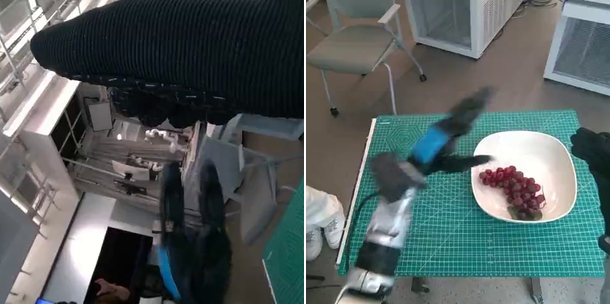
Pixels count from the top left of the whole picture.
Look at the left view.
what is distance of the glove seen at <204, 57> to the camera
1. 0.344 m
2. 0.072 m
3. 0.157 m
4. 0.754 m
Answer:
2
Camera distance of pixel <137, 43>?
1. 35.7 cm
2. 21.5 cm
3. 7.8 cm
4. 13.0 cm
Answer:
3
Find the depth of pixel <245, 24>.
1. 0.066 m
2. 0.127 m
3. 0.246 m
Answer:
1
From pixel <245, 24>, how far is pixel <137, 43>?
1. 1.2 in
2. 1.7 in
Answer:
1
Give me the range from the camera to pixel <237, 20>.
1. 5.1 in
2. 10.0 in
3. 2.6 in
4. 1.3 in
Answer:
3
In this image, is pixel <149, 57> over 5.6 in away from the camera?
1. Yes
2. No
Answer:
2
